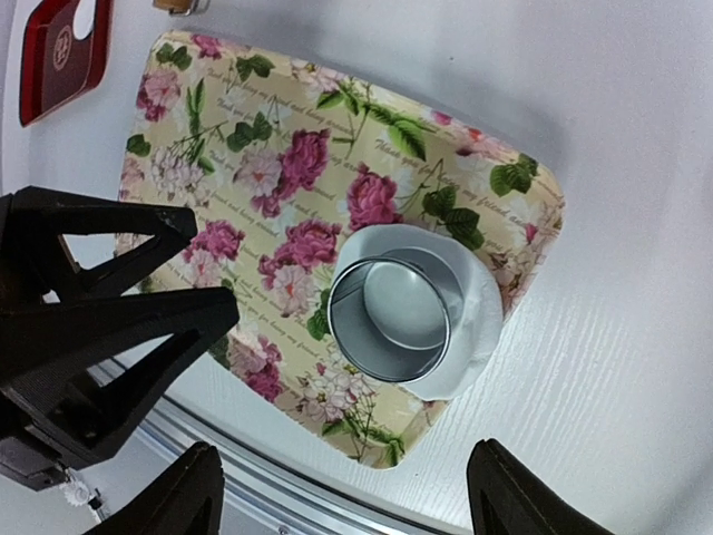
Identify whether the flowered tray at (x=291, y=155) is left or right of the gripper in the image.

Left.

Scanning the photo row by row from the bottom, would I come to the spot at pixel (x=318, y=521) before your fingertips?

Yes.

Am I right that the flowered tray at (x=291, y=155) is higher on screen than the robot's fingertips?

Yes.

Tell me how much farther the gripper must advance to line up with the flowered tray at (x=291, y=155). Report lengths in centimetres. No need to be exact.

Approx. 17 centimetres.

